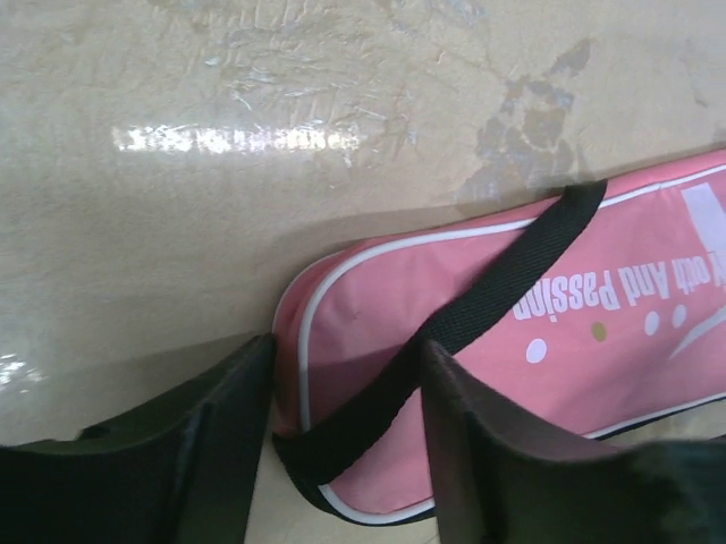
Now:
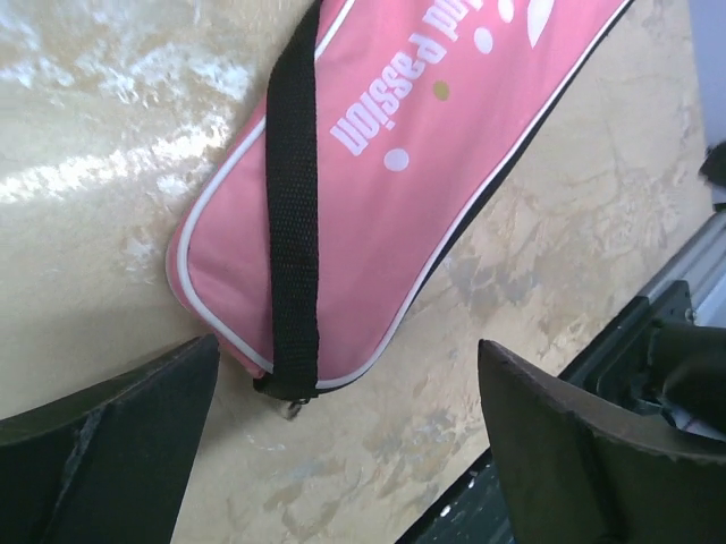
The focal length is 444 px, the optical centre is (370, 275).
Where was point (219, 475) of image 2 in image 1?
hidden
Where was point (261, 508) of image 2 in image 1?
out of view
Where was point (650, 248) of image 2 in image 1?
out of view
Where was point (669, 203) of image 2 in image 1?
out of view
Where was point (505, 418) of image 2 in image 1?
on the gripper
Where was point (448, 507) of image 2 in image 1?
out of view
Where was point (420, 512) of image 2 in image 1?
out of view
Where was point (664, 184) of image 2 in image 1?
out of view
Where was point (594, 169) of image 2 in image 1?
out of view
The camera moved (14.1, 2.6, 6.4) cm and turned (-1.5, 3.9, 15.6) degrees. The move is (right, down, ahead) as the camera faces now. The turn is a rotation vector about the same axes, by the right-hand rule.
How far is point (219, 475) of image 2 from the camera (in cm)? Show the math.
Match in image 1: hidden, so can't triangulate
Depth by eye ≈ 17.7 cm
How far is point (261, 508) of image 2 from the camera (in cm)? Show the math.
Match in image 1: out of view, so can't triangulate
Depth by eye ≈ 18.8 cm
